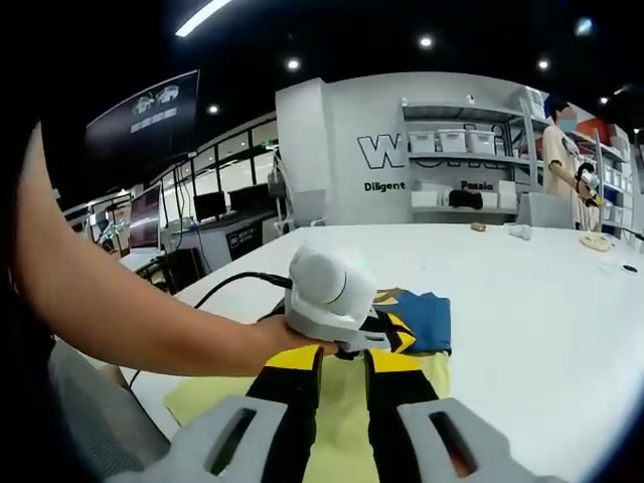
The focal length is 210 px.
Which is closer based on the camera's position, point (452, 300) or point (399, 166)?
point (452, 300)

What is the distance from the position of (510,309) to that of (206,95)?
4066mm

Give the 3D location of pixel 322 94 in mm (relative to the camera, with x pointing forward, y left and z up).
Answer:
(2191, 153, 2061)

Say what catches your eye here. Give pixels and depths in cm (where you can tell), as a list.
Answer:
- folded blue garment (428, 320): 31.2 cm
- black cable (245, 275)
- yellow template (217, 392): 21.4 cm

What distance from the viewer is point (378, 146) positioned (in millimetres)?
2433

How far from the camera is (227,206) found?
3803 mm

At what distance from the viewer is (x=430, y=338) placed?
0.892ft

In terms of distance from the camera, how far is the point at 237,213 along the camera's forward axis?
2.96 meters

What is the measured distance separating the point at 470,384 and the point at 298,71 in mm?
3555

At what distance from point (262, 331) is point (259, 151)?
13.182 feet

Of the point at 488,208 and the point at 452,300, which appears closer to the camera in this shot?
the point at 452,300

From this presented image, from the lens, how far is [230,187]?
12.696 ft

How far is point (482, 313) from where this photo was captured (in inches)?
12.34

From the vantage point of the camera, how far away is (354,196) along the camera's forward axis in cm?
274.6

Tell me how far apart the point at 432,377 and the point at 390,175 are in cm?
263.1

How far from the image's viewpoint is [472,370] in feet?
0.68

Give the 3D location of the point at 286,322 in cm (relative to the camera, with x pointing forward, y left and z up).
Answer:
(17.5, 4.2, -6.1)

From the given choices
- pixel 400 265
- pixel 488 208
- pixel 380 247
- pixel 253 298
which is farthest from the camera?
pixel 488 208
